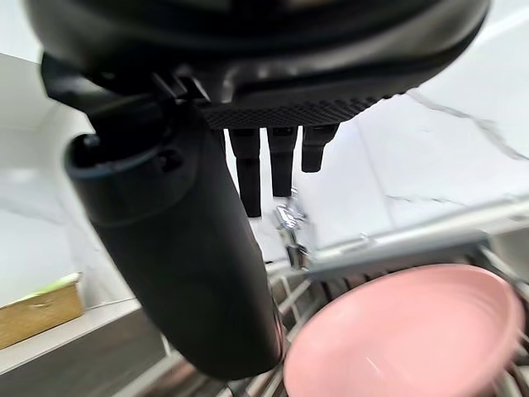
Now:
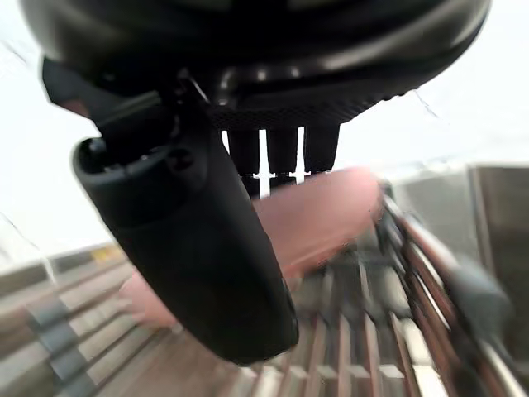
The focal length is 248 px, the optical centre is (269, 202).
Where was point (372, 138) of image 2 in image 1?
[460, 191]
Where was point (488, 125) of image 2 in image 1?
out of view
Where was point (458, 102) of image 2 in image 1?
out of view
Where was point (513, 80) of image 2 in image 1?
out of view
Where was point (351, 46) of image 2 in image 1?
on the gripper
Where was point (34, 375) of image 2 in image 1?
out of view
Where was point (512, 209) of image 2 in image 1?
out of view
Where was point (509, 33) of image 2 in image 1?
out of view
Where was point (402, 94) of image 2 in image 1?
on the gripper
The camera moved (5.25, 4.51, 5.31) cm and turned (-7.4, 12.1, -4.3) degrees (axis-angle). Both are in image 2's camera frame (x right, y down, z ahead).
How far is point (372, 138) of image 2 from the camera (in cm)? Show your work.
Match in image 1: (460, 191)
Lens distortion: small
Without the rotation = (460, 191) rotated by (7.4, -12.1, 4.3) degrees = (390, 173)
Disparity in y = 173 - 138 = 35 px
Pixels from centre = 173 - 202 = -29 px
Depth = (focal length · move down - pixels from centre · move ahead) / disparity = (248 · 4.51 - (-29) · 5.31) / 35 = (1118.48 - (-153.99)) / 35 = 1272.47 / 35 = 36.4 cm
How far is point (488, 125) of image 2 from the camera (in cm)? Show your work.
Match in image 1: out of view, so can't triangulate
Depth ≈ 31.6 cm
